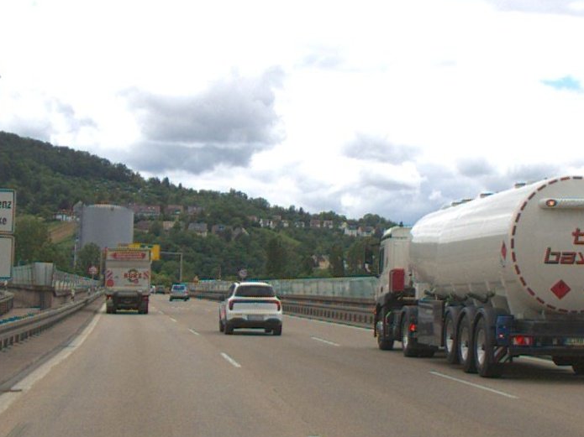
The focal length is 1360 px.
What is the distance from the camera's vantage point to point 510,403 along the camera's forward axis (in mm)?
18667

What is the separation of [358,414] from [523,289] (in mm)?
7514

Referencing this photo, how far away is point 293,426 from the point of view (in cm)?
1500

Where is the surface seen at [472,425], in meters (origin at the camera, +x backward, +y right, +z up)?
(-15.61, 2.07, -2.27)

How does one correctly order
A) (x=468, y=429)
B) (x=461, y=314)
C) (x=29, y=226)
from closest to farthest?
(x=468, y=429) → (x=461, y=314) → (x=29, y=226)

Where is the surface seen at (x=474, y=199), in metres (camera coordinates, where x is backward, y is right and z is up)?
(-29.64, 3.93, 0.39)

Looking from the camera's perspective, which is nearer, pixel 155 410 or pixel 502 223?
pixel 155 410

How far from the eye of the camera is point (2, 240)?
28.5 metres

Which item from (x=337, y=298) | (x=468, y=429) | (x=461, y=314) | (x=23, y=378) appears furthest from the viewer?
(x=337, y=298)

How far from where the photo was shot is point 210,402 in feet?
58.6

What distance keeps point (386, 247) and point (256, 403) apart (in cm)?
1805

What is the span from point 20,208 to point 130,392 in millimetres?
10297

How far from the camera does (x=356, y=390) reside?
20063mm

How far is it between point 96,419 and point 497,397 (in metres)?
6.58

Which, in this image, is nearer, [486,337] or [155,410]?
[155,410]

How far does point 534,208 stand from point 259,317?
70.7ft

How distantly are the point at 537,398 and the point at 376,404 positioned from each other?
2755mm

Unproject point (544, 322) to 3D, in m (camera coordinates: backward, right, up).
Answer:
(-22.31, 4.10, -1.63)

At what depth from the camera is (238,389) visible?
19765 millimetres

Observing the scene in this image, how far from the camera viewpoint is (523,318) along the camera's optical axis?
75.4ft

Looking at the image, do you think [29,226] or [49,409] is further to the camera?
[29,226]

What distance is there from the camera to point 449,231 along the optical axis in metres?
28.1

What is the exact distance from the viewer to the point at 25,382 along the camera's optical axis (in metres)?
20.7
